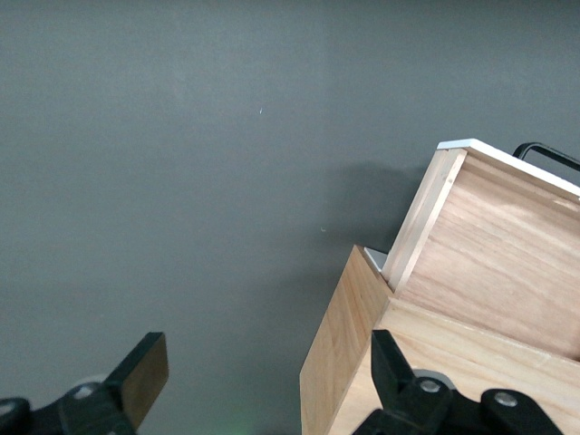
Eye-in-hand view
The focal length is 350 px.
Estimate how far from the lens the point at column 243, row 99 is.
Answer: ~52.1 centimeters.
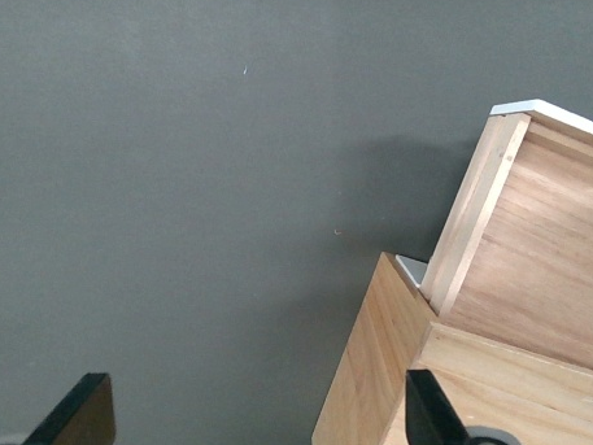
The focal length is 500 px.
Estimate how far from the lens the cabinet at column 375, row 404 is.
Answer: ~44.2 centimeters.
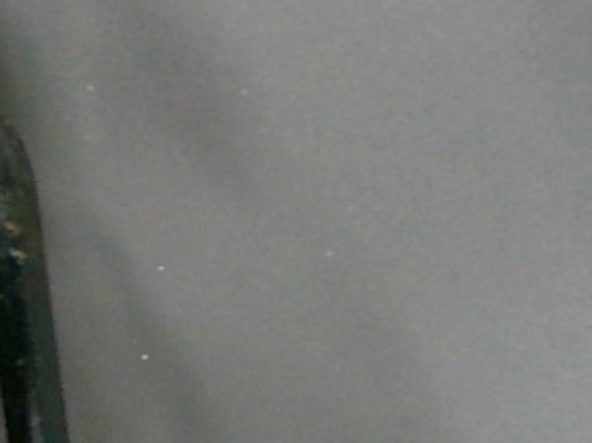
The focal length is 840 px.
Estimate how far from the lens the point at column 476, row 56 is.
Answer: ~28.1 centimeters.
